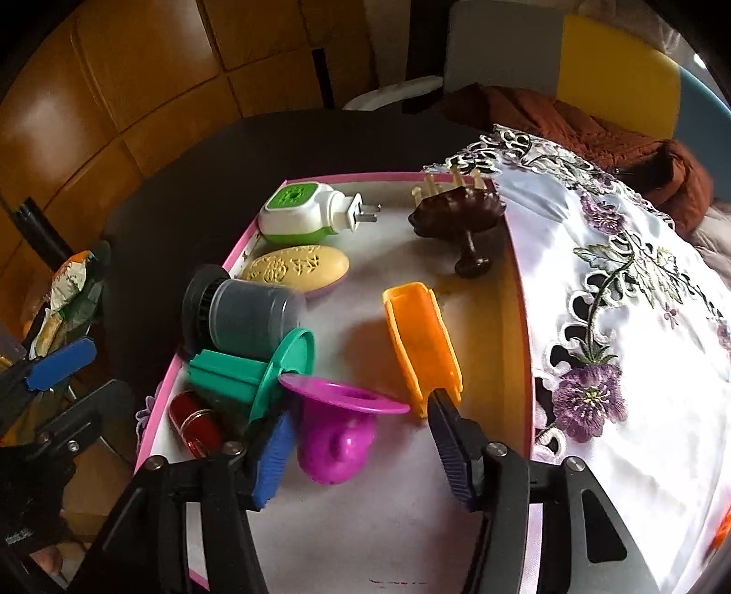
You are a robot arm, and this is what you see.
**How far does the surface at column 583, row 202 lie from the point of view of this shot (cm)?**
21.3 cm

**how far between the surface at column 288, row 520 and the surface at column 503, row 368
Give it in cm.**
13.9 cm

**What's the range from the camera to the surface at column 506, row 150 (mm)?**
264 mm

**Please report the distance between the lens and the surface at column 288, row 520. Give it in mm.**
111 mm

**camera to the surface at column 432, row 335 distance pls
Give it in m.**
0.130 m

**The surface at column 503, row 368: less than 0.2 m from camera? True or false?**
true

